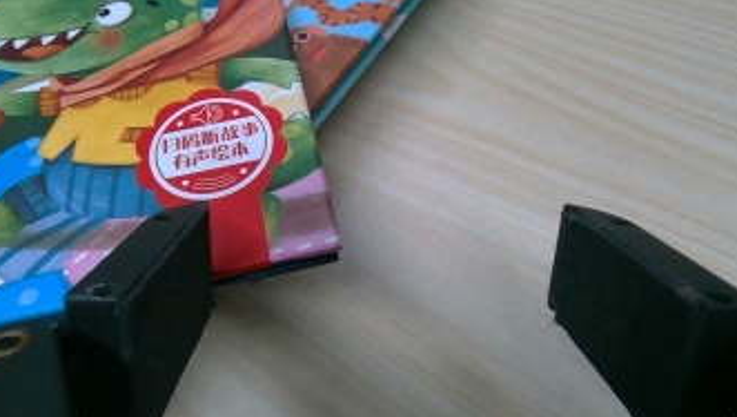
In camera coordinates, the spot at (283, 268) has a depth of 94 millimetres.
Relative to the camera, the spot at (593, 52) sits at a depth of 184 millimetres.
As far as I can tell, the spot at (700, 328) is 65 millimetres from the camera.
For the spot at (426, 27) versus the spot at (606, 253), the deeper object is the spot at (426, 27).
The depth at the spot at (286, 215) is 97 millimetres.
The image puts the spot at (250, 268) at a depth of 93 millimetres.
